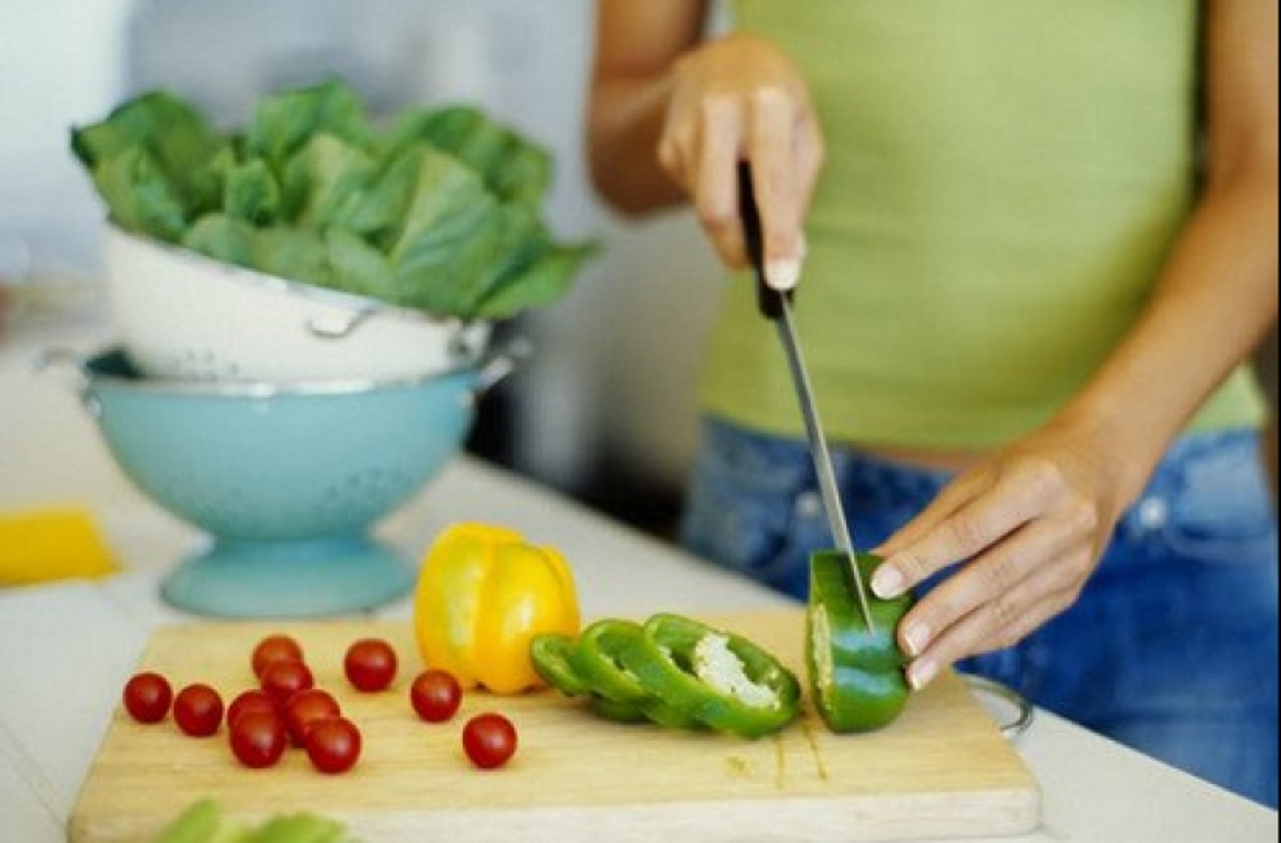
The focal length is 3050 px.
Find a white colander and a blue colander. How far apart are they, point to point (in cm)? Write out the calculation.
White colander: pixel (266, 323), depth ≈ 156.5 cm
Blue colander: pixel (281, 480), depth ≈ 159.2 cm
Offset across the image ≈ 8.1 cm
Depth offset = 159.2 - 156.5 = 2.7 cm
Straight-line distance = √(offset across the image² + depth offset²) = √(8.1² + 2.7²) = 8.5 cm
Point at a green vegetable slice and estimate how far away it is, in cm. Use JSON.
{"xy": [715, 676], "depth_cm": 138.0}
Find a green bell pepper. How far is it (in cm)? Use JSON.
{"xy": [853, 648], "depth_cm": 136.4}
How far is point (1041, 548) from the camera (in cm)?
142.1
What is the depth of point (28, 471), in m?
2.00
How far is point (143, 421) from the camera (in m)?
1.58
